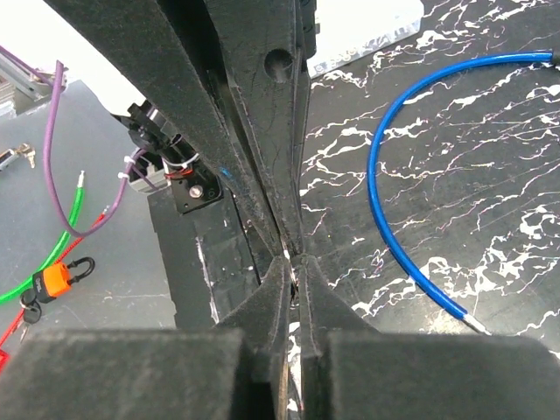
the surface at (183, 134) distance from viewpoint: 117 mm
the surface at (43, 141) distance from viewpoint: 691 mm
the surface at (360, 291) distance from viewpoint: 444 mm
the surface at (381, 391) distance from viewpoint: 30 mm
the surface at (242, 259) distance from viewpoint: 502 mm
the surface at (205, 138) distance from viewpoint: 118 mm
